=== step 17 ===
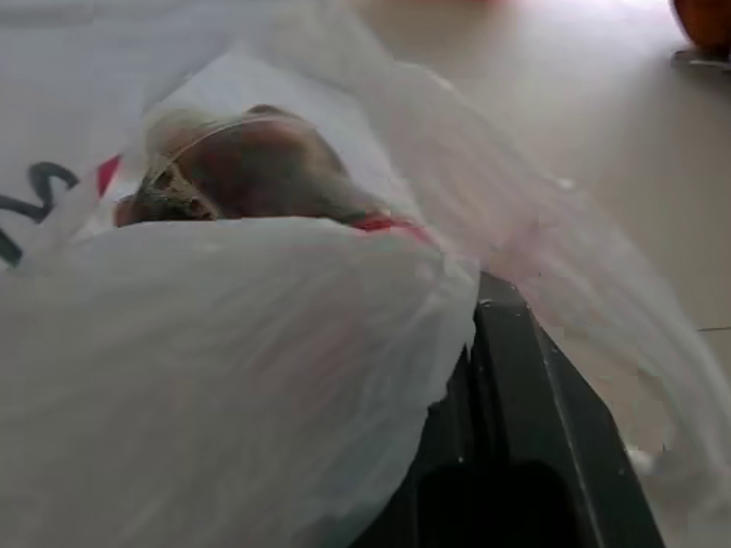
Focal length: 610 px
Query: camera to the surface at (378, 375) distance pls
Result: 6.4 centimetres.
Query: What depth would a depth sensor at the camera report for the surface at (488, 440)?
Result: 6.2 centimetres.
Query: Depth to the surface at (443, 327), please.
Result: 6.7 centimetres.
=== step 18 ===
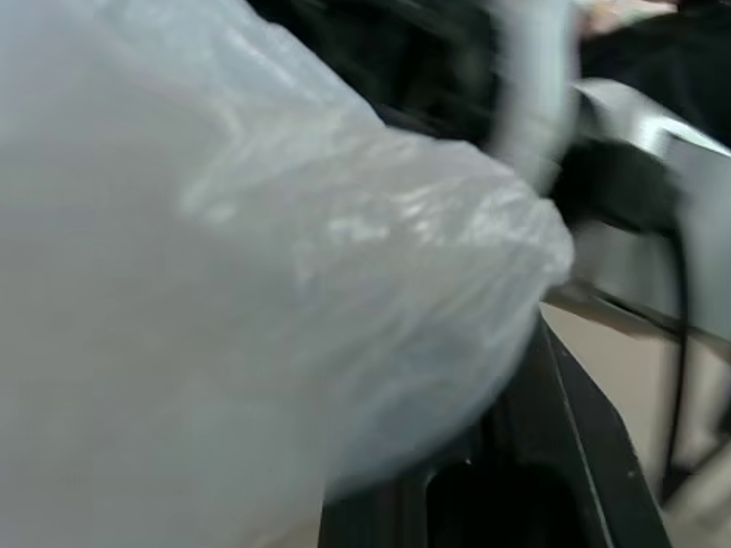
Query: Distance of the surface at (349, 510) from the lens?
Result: 6.1 centimetres.
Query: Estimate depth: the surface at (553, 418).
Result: 6.5 centimetres.
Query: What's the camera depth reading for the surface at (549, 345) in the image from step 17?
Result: 7.0 centimetres.
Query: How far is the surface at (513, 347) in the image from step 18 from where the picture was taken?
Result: 7.1 centimetres.
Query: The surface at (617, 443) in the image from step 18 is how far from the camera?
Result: 6.6 centimetres.
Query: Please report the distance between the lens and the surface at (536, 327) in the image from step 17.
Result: 7.1 centimetres.
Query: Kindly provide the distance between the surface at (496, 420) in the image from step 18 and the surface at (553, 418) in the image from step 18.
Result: 0.6 centimetres.
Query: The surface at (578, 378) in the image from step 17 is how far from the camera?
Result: 6.7 centimetres.
